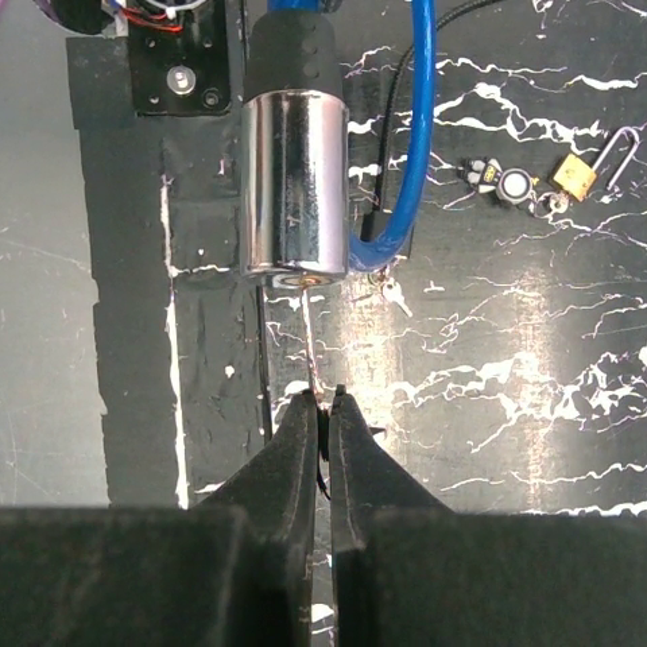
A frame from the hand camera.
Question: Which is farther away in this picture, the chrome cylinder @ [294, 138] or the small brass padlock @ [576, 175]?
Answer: The small brass padlock

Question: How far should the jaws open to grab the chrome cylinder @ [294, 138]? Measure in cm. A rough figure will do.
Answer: 2 centimeters

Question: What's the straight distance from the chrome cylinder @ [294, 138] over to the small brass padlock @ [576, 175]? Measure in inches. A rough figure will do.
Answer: 16 inches

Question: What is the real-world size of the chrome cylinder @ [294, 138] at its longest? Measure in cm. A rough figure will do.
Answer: 4 centimeters

